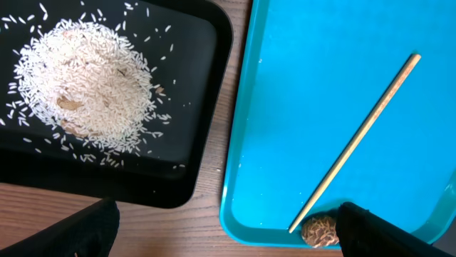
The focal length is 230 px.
(1) Sideways move to line up with the wooden stick seen at 414,59, please. [centimeters]
Solution: right by 18.6
(2) What left-right and up-down translation of the end effector aligns it with the teal tray seen at 330,47, leaving depth alone in centimeters?
Solution: right by 9.8 / up by 4.5
(3) What depth would a depth sensor at the camera report for the wooden stick seen at 414,59 in centimeters? Digits only.
Solution: 22.9
(4) how far in front of the tool tip is the teal tray seen at 330,47, along the approach
[centimeters] Digits only.
Solution: 16.4
